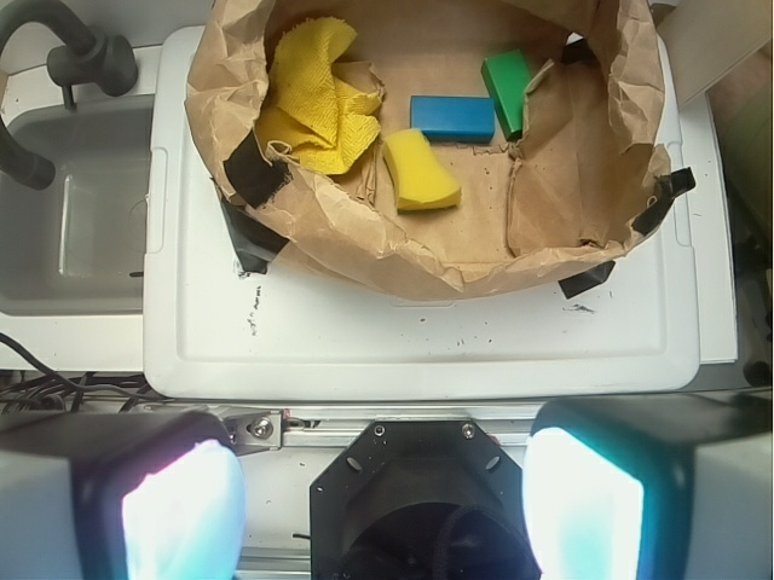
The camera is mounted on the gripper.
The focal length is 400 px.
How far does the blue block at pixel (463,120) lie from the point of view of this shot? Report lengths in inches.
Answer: 11.1 in
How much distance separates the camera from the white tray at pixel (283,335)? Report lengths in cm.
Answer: 28.4 cm
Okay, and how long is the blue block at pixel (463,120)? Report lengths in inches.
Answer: 2.3 in
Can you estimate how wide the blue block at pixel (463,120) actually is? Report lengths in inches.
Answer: 1.2 in
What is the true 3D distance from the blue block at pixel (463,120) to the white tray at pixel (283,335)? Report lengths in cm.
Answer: 20.1 cm
